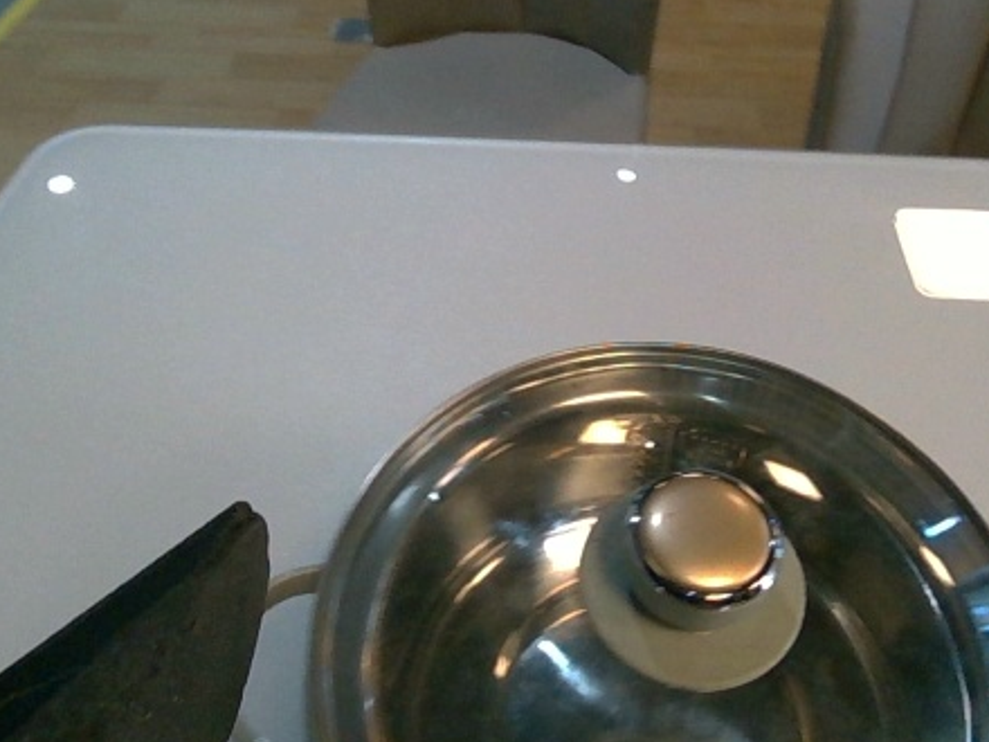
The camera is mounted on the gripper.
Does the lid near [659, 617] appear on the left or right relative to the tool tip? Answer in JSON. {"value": "right"}
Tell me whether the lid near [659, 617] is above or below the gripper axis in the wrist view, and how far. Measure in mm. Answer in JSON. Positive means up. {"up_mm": -129}
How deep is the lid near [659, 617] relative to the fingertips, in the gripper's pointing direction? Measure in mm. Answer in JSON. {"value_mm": 112}
